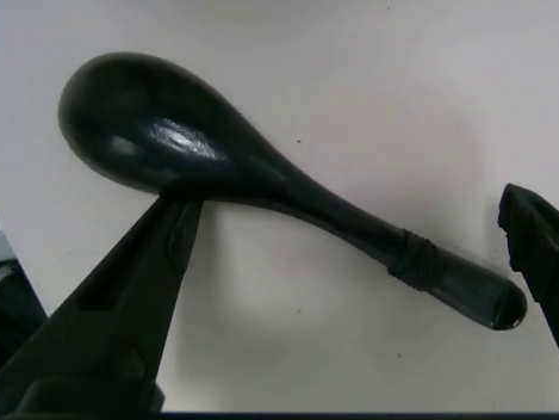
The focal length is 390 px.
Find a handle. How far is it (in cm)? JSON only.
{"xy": [467, 288], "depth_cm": 10.5}
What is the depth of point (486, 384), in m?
0.120
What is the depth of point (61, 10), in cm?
9.9
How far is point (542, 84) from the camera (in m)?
0.121
